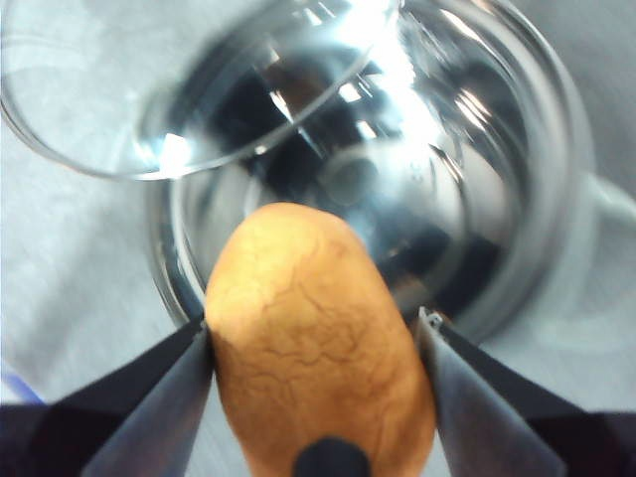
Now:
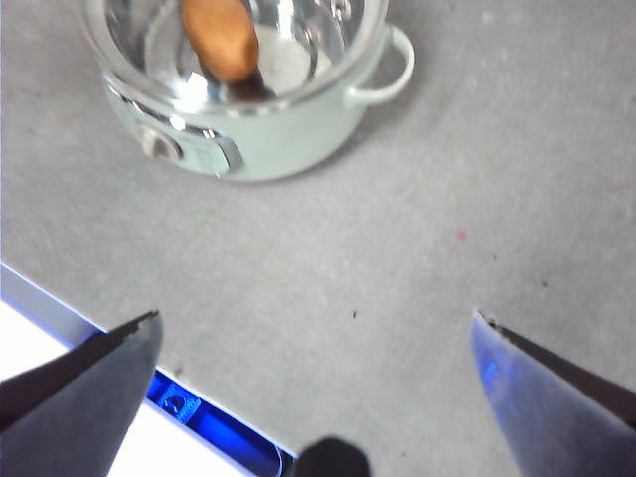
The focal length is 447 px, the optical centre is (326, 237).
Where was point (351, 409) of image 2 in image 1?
out of view
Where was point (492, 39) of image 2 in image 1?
out of view
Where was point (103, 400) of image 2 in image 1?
on the gripper
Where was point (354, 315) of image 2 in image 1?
out of view
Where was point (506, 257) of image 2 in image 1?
out of view
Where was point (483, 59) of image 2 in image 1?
out of view
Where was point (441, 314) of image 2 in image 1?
out of view
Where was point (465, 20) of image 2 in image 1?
out of view
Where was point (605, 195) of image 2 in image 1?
out of view
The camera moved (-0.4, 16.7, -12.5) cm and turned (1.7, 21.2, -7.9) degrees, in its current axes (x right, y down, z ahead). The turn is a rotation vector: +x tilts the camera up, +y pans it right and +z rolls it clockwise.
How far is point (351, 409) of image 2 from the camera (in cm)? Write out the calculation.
Same point in image 1: out of view, so can't triangulate
Depth by eye: about 39.4 cm
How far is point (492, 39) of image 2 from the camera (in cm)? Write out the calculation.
Same point in image 1: out of view, so can't triangulate
Depth by eye: about 50.8 cm
